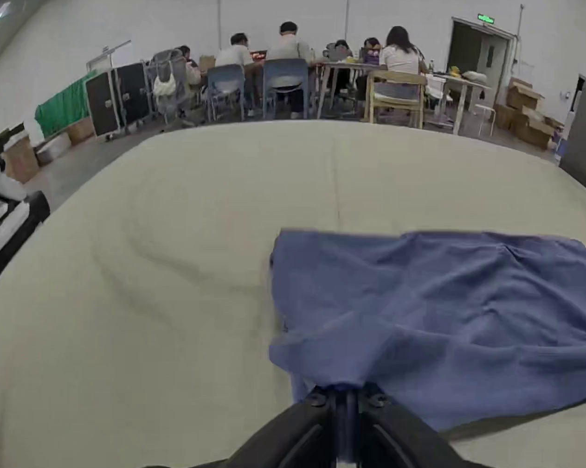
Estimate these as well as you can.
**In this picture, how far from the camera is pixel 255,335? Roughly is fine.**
10 inches

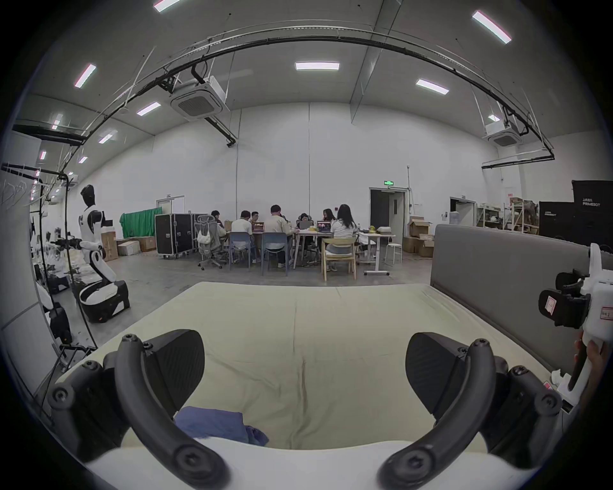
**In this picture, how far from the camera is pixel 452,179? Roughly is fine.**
221 inches

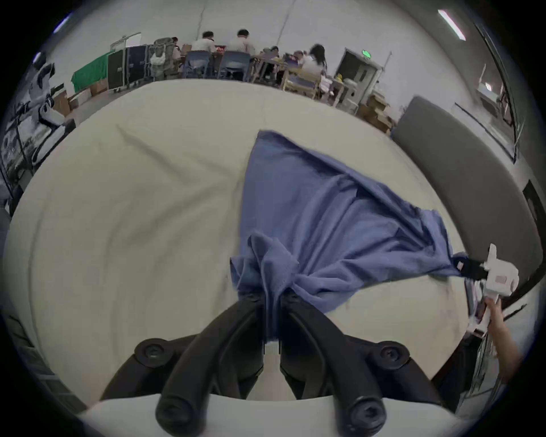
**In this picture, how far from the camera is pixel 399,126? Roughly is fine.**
36 inches

